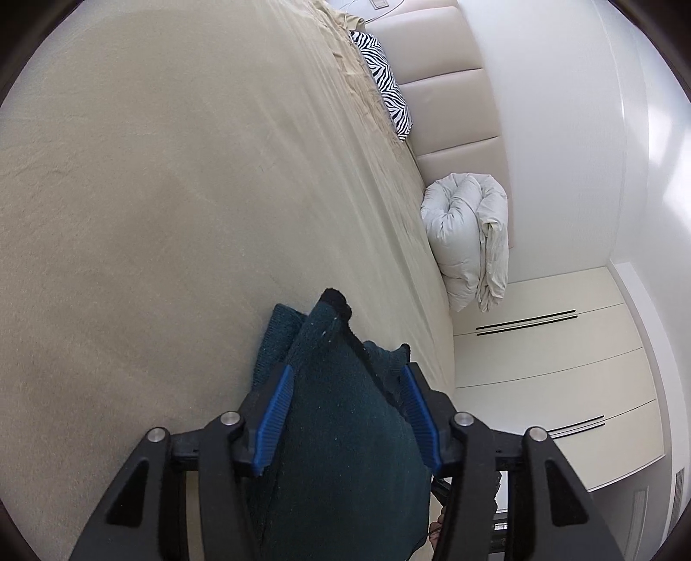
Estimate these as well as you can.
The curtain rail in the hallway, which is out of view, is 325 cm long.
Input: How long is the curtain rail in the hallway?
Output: The curtain rail in the hallway is 325 cm long.
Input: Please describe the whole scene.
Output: A gripper with blue pads is at a dark teal piece of fabric on a bed covered with a beige sheet. A padded cream headboard, a black and white zebra-patterned pillow and a bundled white duvet are further back. Pale cabinets with long dark handles stand beyond the bed in a white-walled room.
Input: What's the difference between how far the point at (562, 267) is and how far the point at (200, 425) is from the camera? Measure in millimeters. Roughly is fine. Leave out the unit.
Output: 1849
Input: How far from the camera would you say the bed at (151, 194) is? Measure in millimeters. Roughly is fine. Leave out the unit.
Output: 80
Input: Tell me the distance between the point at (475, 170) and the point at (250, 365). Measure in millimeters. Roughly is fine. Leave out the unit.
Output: 1707
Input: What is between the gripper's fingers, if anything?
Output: Dark teal fabric with black edging
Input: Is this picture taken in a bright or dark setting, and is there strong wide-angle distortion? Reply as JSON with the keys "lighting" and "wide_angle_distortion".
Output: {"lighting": "bright", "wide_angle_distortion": true}
